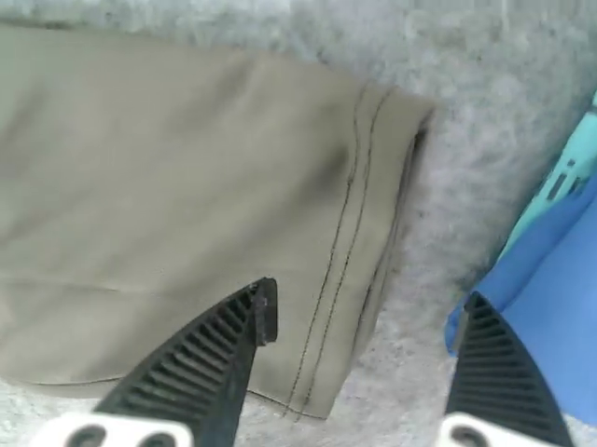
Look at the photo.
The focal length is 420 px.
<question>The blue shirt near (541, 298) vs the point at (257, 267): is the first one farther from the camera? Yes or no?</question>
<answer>No</answer>
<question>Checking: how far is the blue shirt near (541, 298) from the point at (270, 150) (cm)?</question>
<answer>Roughly 11.8 cm</answer>
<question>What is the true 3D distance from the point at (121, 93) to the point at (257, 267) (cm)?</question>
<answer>Roughly 9.0 cm</answer>
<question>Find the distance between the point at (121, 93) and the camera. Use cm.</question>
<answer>Roughly 15.9 cm</answer>
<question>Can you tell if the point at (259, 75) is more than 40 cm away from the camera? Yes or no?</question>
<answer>No</answer>
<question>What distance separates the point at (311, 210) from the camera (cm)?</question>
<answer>Roughly 18.5 cm</answer>
